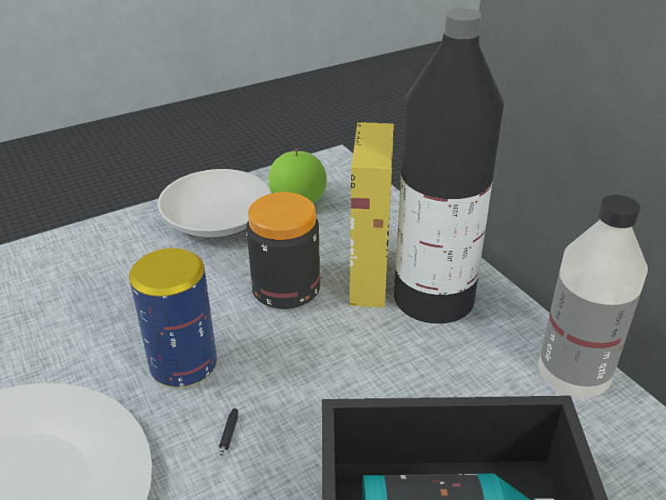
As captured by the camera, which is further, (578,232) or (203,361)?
(578,232)

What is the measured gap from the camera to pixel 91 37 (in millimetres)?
2558

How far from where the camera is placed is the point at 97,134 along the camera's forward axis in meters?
2.637

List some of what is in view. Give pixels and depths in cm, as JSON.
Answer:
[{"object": "box", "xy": [370, 213], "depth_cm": 71.4}, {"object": "bowl", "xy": [211, 202], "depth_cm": 94.5}]

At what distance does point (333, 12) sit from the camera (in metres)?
2.983

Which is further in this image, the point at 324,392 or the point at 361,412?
the point at 324,392

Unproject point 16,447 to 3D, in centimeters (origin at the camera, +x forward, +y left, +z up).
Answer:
(63.6, 27.6, -17.2)

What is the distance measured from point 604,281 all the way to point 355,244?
0.800 feet

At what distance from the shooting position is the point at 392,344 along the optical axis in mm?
742

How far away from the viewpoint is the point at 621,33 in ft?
2.897

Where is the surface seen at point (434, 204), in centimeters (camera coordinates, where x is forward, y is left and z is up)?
(67.9, -9.5, 4.2)

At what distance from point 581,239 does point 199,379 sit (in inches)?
14.58

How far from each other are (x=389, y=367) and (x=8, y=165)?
212.9 centimetres

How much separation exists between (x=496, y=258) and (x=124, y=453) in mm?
787

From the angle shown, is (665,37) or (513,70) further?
(513,70)

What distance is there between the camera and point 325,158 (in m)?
1.041

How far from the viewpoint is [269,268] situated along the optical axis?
0.747m

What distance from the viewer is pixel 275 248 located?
0.729 m
